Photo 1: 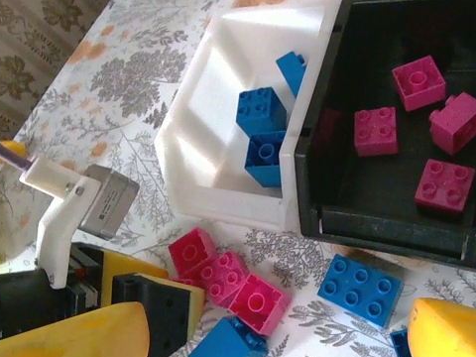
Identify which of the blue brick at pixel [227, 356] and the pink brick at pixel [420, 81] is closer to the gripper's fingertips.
blue brick
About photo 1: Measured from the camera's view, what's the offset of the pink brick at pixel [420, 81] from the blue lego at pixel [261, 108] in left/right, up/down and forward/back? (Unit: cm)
right: 12.7, then up: 1.9, then back: 1.7
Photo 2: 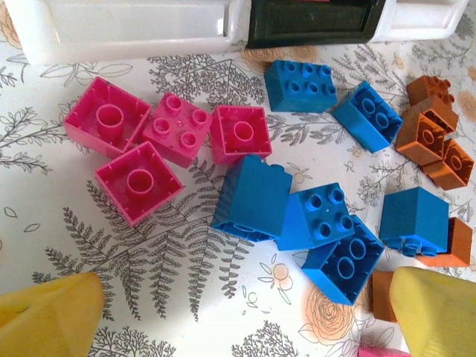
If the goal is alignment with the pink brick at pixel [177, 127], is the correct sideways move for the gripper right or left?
left
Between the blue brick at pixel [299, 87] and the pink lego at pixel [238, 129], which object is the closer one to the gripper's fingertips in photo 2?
pink lego
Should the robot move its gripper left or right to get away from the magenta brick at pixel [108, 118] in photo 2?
right
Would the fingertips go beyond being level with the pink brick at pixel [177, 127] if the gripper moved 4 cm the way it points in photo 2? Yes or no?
no
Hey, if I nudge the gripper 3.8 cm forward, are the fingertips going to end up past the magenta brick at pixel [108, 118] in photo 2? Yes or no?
no
